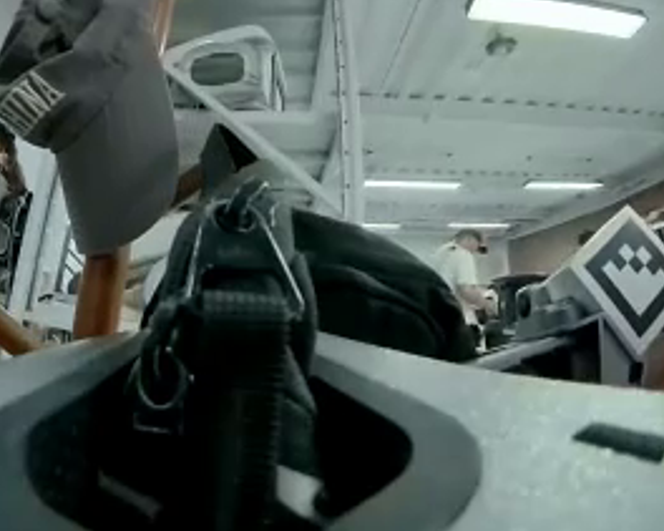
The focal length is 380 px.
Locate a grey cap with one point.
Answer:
(94, 101)

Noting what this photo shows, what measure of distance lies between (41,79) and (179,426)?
0.681 ft

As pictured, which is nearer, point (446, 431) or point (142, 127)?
point (446, 431)

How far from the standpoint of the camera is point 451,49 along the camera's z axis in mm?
2652

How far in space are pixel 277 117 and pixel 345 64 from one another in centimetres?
17.1

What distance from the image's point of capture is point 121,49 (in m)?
0.174

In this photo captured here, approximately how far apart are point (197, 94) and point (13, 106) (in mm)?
540

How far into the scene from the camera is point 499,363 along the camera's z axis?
0.716 feet

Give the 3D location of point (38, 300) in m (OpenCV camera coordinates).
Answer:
(-0.541, 0.104, 0.601)

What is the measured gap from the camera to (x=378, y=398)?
8.6 centimetres

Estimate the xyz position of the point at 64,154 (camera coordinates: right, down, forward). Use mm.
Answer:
(-165, -62, 190)

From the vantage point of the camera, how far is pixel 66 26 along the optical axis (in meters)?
0.169

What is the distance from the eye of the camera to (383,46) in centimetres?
261.6

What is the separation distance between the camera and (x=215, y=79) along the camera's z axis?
0.657 m

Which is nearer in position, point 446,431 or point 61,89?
point 446,431

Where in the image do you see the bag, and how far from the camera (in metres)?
(245, 413), 0.082 metres

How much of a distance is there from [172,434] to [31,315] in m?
0.691

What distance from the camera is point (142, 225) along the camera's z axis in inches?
8.32
